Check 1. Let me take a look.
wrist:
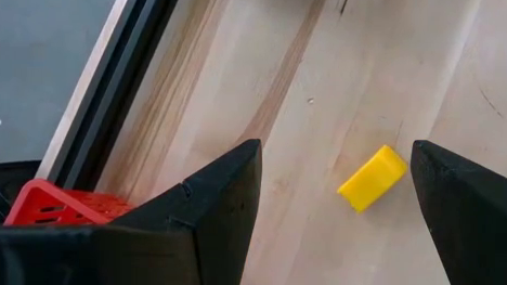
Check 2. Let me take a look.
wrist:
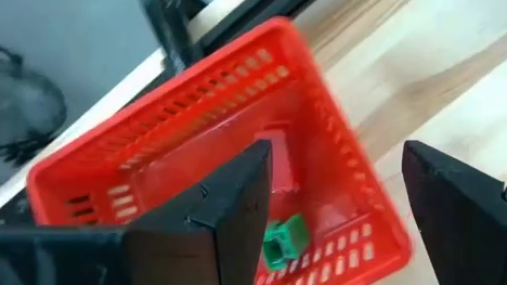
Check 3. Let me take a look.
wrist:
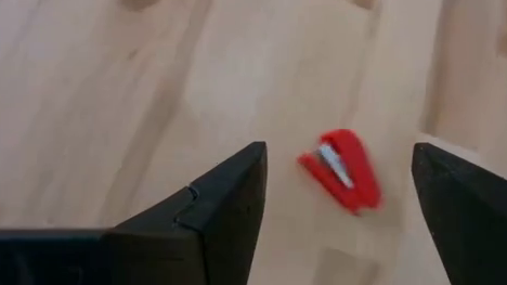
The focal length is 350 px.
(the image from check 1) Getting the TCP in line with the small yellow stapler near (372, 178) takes 2.4 centimeters right and 4.7 centimeters down.
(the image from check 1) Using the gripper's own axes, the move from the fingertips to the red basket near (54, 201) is 14.3 centimeters left, 5.6 centimeters down and 5.6 centimeters forward.
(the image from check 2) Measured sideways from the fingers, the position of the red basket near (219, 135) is 6.3 centimeters left.
